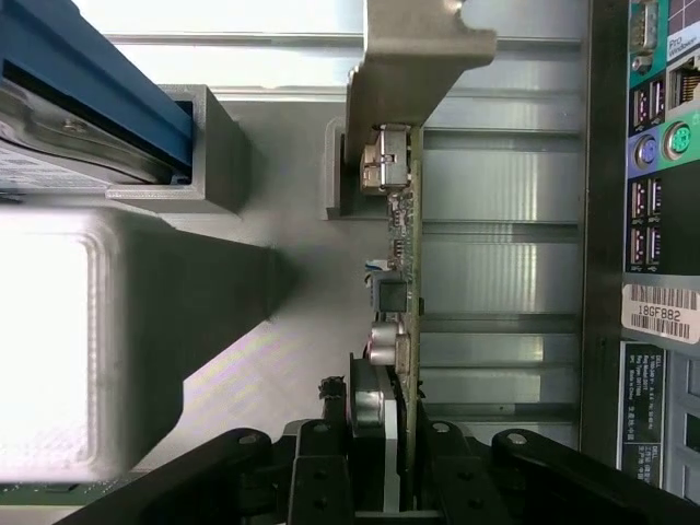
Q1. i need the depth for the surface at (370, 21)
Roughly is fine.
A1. Looking through the camera, the surface at (370, 21) is about 0.06 m away.

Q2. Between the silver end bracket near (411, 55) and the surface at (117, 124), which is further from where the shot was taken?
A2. Between the surface at (117, 124) and the silver end bracket near (411, 55), the greater distance from the camera belongs to the surface at (117, 124).

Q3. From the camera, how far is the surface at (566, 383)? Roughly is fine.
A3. Relative to the camera, the surface at (566, 383) sits at a depth of 0.19 m.

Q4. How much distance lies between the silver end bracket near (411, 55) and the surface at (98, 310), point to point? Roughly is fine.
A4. The distance of the silver end bracket near (411, 55) from the surface at (98, 310) is about 0.05 m.

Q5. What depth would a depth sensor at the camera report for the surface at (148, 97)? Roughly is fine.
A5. The estimated depth of the surface at (148, 97) from the camera is 0.11 m.

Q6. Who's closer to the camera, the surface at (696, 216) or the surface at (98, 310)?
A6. The nearer to the camera, of the surface at (696, 216) and the surface at (98, 310), is the surface at (98, 310).

